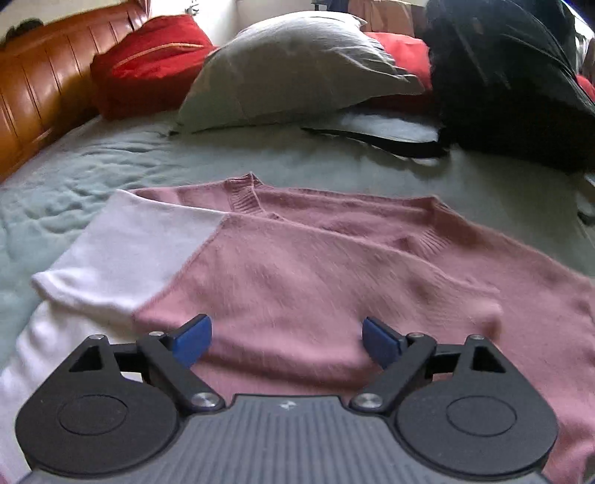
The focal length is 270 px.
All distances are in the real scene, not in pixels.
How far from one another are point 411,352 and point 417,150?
0.315 m

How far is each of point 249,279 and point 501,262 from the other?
0.651 ft

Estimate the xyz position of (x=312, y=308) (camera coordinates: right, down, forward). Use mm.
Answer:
(15, 32, 167)

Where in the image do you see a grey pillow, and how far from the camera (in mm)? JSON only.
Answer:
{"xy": [297, 66], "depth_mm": 380}

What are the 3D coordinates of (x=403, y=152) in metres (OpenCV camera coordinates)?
(0.150, -0.133, 0.318)

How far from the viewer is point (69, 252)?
212 millimetres

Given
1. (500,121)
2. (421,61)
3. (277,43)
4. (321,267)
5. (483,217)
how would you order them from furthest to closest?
(421,61)
(277,43)
(500,121)
(483,217)
(321,267)

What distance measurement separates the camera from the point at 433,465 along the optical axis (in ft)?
0.115

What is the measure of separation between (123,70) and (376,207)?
2.852ft

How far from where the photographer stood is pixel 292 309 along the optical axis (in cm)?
16.8

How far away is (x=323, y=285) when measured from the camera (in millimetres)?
179

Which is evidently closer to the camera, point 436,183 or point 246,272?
point 246,272

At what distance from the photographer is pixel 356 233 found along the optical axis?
212mm

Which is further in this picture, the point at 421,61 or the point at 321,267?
the point at 421,61

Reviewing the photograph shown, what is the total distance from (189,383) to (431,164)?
1.149 ft

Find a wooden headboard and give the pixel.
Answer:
(44, 93)

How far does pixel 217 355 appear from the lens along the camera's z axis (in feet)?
0.486

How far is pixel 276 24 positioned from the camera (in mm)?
458

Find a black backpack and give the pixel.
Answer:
(502,82)

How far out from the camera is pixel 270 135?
39.5 centimetres
